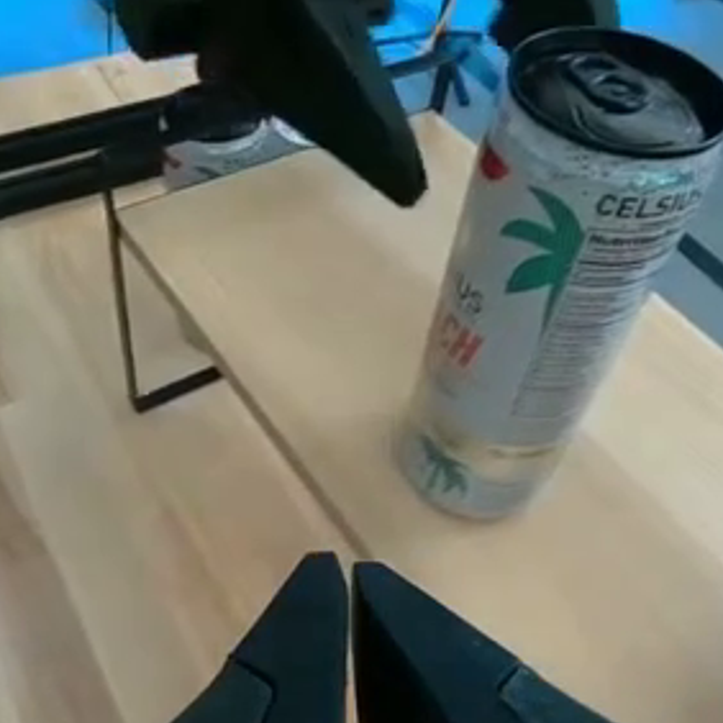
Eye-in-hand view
the can at (593, 173) - width - 5.3 centimeters.
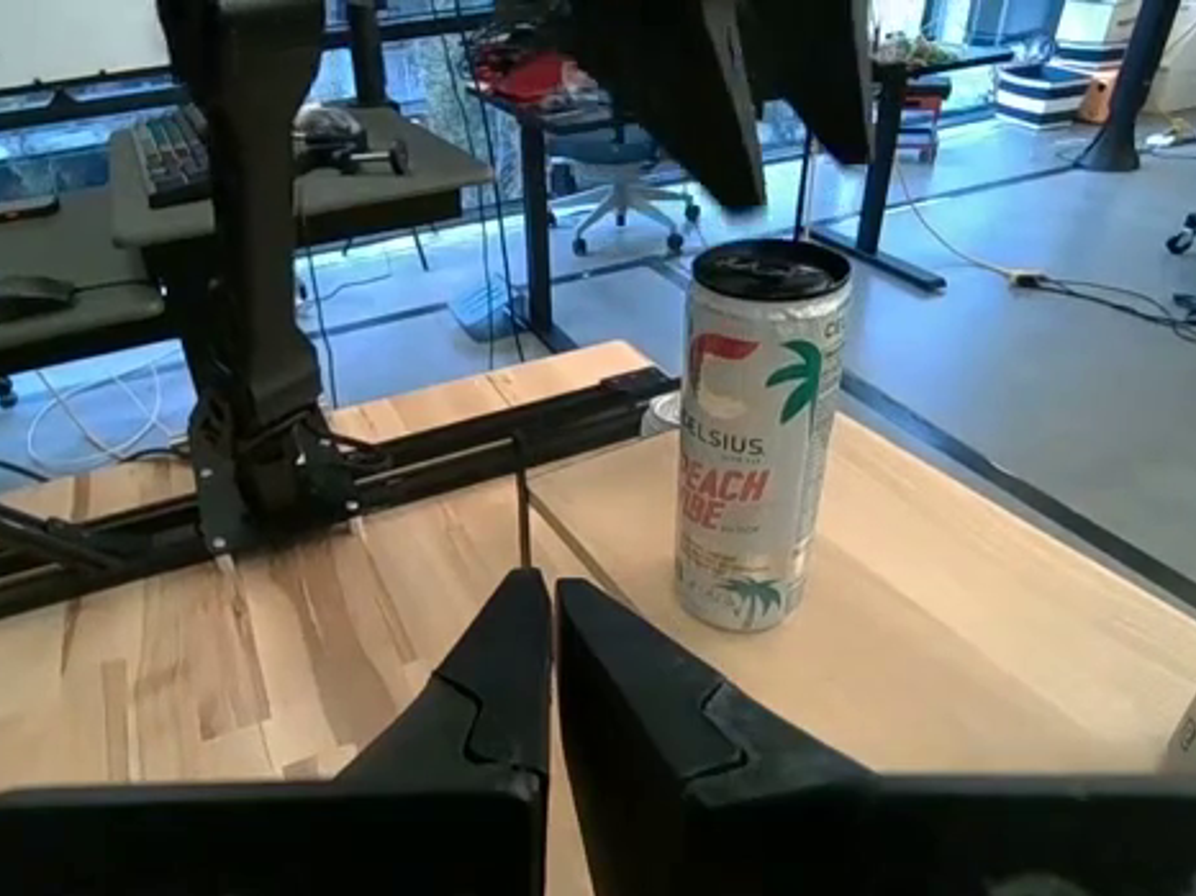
the tall white canned beverage at (768, 283) - width - 5.2 centimeters.
